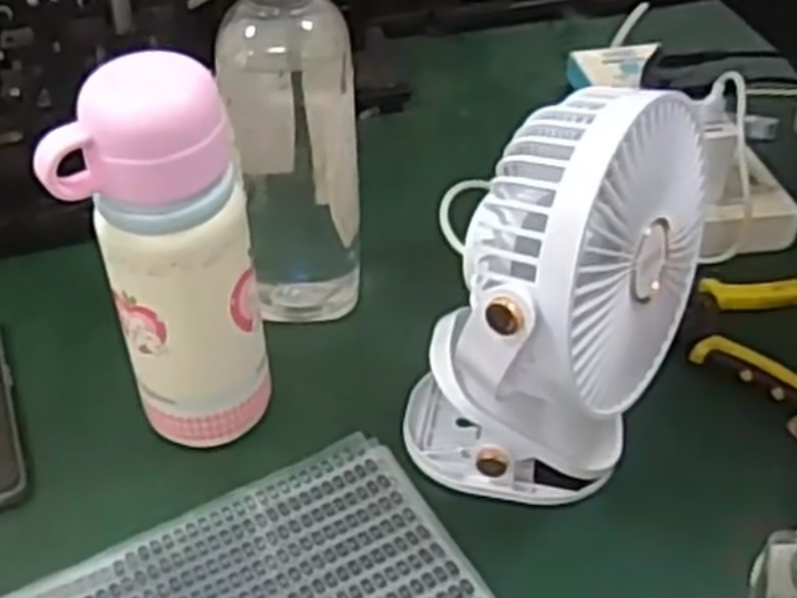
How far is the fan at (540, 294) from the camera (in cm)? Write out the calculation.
Opposite edges: (637, 89), (495, 500)
Real size ≈ 21.0 cm
Apparent size = √((637 − 495)² + (500 − 89)²) = 435 px
Focal length ≈ 1000 px
Distance = focal length × real size ÷ apparent size = 1000 × 21.0 ÷ 435 = 48.3 cm
